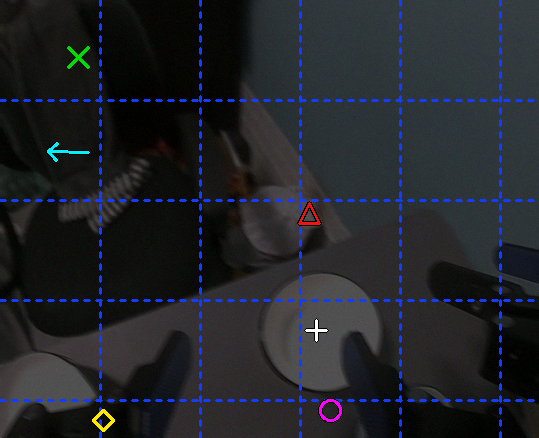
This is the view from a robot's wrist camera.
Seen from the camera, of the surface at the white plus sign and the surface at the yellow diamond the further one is the surface at the white plus sign.
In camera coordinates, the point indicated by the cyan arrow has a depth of 55.9 cm.
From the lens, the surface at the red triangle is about 76.1 cm away.
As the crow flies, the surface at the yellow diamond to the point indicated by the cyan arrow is 72.5 cm.
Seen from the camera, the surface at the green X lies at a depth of 46.5 cm.
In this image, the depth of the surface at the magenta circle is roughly 27.1 cm.
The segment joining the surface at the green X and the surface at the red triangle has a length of 65.8 cm.
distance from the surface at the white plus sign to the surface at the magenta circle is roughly 9.3 cm
